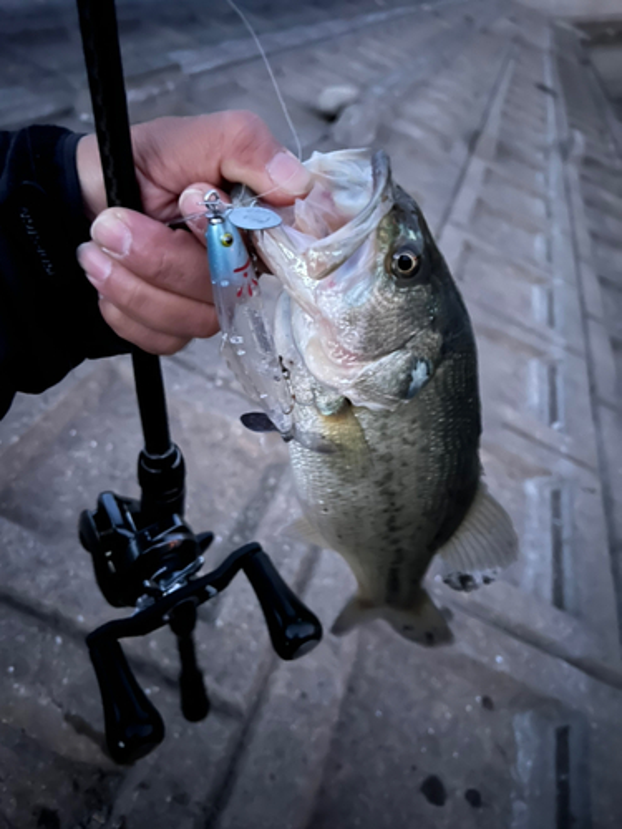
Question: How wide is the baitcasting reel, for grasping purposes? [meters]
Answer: 0.09 m

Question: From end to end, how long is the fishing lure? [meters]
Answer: 0.10 m

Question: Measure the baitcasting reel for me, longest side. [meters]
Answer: 0.13 m

